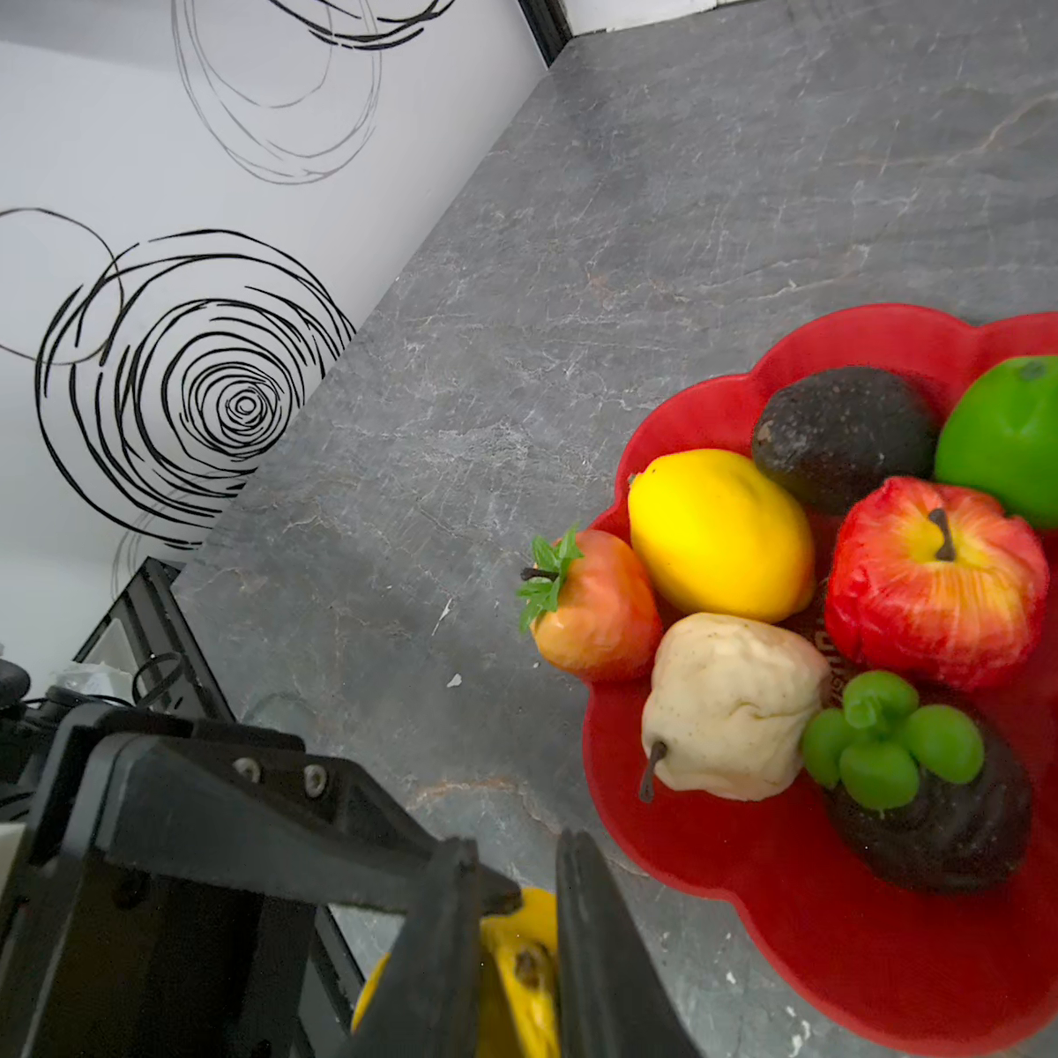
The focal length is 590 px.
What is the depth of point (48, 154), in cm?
48.7
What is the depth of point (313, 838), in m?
0.11
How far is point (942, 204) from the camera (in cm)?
33.1
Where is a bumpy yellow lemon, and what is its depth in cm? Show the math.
Position in the image: (724, 545)
Endpoints: (631, 535), (811, 535)
Apparent size = 811 − 631 = 180 px
Physical size ≈ 7.3 cm
Depth = focal length × physical size / apparent size = 590 × 7.3 / 180 = 23.9 cm
